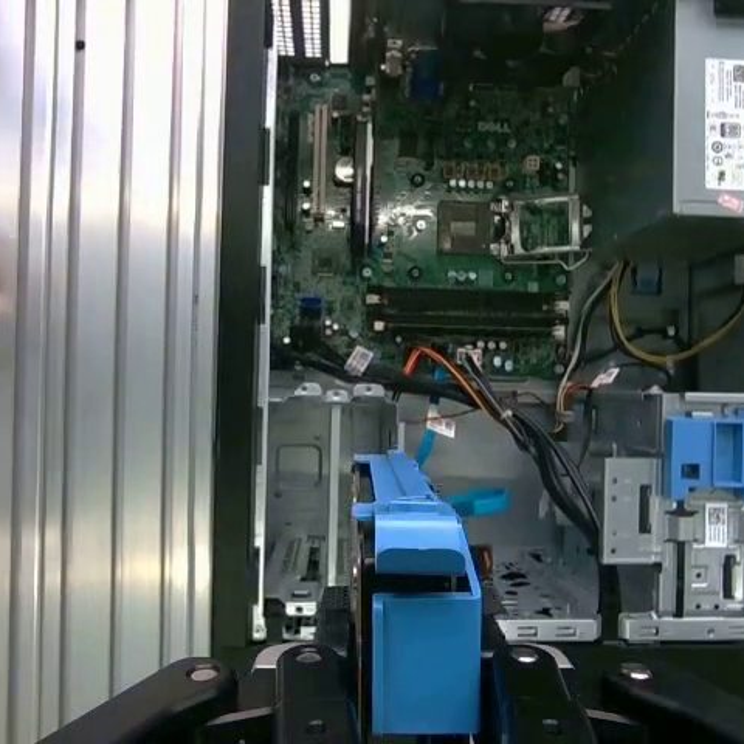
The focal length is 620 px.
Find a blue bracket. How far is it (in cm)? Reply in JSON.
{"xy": [425, 631], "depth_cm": 11.6}
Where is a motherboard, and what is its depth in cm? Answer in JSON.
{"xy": [428, 217], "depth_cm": 49.2}
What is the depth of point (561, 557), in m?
0.500
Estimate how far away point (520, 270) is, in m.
0.495
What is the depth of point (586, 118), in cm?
48.5
